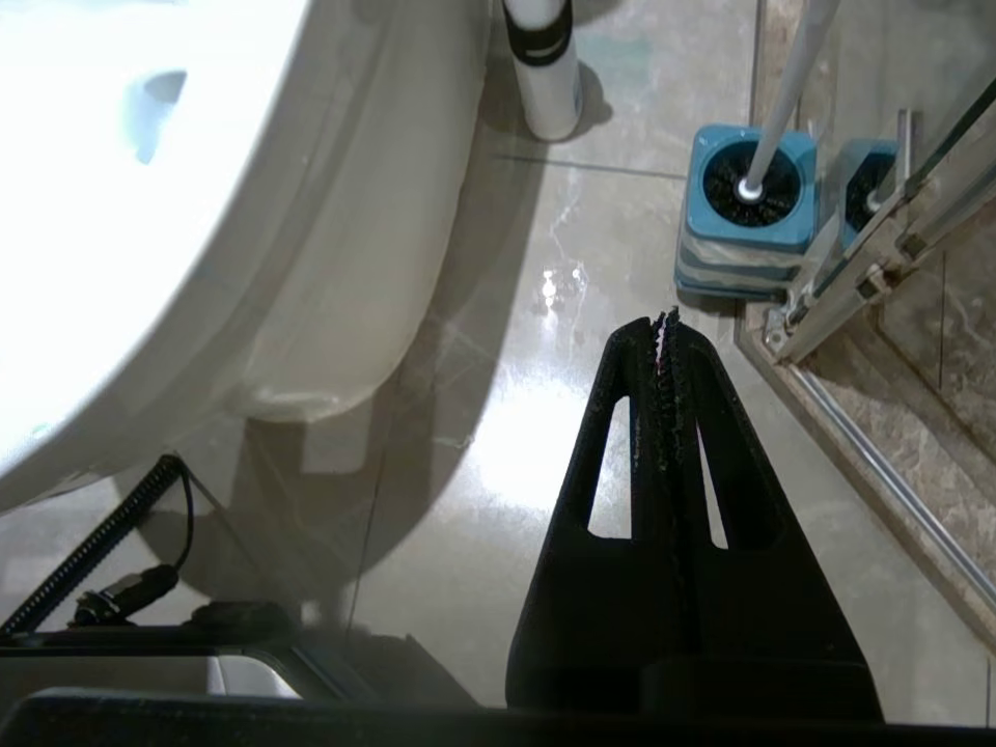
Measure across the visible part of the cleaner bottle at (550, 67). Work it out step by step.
True size ~ 5.8 cm
Edge pixels: (516, 72), (577, 64)
Size in pixels = sqrt((577 - 516)**2 + (72 - 64)**2) = 62 px
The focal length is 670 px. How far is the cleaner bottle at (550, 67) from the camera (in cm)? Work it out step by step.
Distance from the camera = focal length * true size / size in pixels = 670 * 5.8 / 62 = 62.7 cm
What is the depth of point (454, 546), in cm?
63.7
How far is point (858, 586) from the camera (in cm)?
59.7
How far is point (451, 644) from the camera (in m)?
0.613
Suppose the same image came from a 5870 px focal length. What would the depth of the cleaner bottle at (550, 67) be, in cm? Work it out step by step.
Distance from the camera = focal length * true size / size in pixels = 5870 * 5.8 / 62 = 549.1 cm
